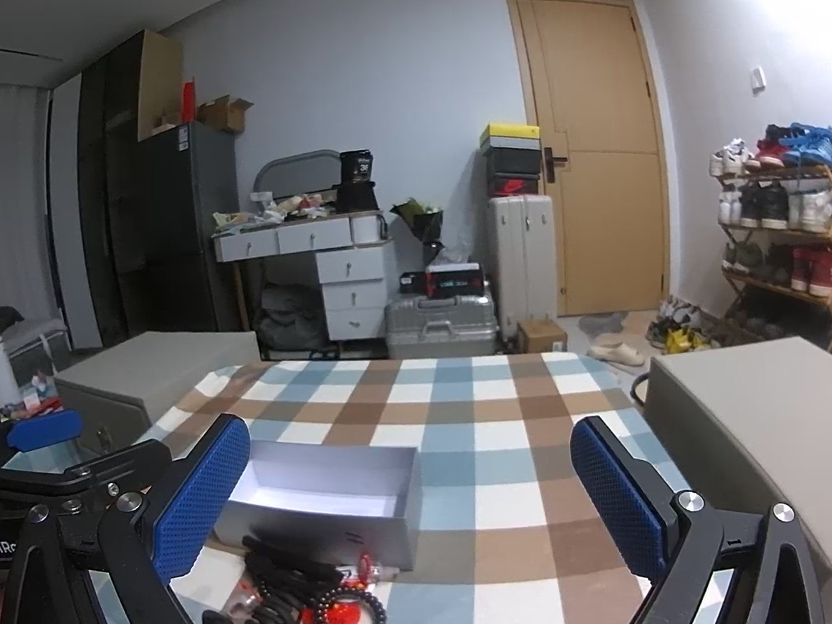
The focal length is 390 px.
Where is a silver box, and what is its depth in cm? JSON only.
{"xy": [449, 326], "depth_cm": 160.8}
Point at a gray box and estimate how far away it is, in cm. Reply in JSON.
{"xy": [316, 501], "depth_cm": 34.1}
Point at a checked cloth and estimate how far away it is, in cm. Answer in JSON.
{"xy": [521, 588], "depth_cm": 22.1}
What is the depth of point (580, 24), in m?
1.768
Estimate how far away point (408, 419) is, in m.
0.498
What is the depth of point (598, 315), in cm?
221.3
